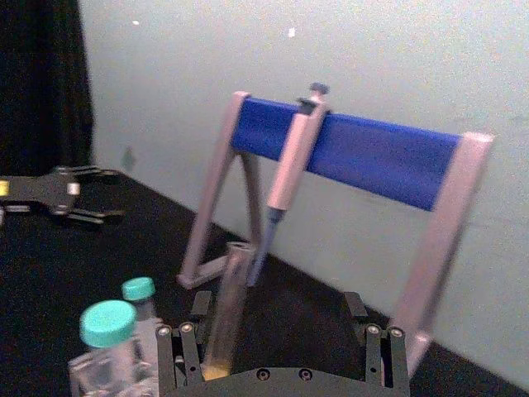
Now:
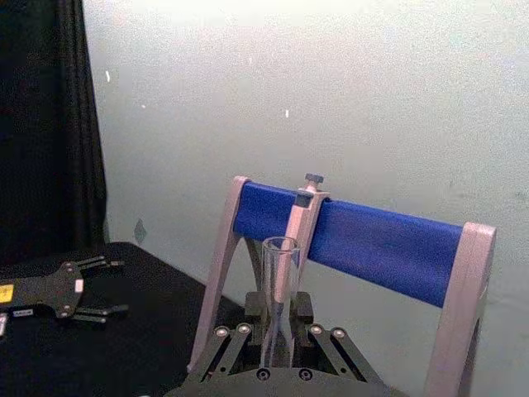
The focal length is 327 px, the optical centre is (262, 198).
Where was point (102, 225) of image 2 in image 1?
[88, 152]
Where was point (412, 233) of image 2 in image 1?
[412, 143]
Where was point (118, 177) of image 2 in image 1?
[105, 101]
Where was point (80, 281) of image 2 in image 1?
[74, 185]
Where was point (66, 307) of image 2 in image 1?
[62, 206]
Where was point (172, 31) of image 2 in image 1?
out of view
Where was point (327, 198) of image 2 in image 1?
[331, 111]
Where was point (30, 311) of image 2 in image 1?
[26, 207]
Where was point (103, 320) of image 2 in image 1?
[100, 221]
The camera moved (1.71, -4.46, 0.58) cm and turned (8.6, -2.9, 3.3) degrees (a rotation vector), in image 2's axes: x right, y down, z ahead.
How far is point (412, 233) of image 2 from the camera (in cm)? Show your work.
In image 1: (412, 143)
Lens distortion: small
Without the rotation = (412, 143) rotated by (-8.6, 2.9, -3.3) degrees = (428, 183)
Shift in y = 183 - 233 = -50 px
Pixels from centre = 183 - 198 = -15 px
Depth = (focal length * move down - pixels from centre * move ahead) / shift = (327 * (-4.46) - (-15) * 0.58) / (-50) = (-1458.42 - (-8.7)) / (-50) = -1449.72 / (-50) = 29.0 cm
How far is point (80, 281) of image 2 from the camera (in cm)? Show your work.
In image 1: (74, 185)
Lens distortion: small
Without the rotation = (74, 185) rotated by (-8.6, 2.9, -3.3) degrees = (95, 244)
Shift in y = 244 - 281 = -37 px
Pixels from centre = 244 - 198 = 46 px
Depth = (focal length * move down - pixels from centre * move ahead) / shift = (327 * (-4.46) - 46 * 0.58) / (-37) = (-1458.42 - 26.68) / (-37) = -1485.1 / (-37) = 40.1 cm
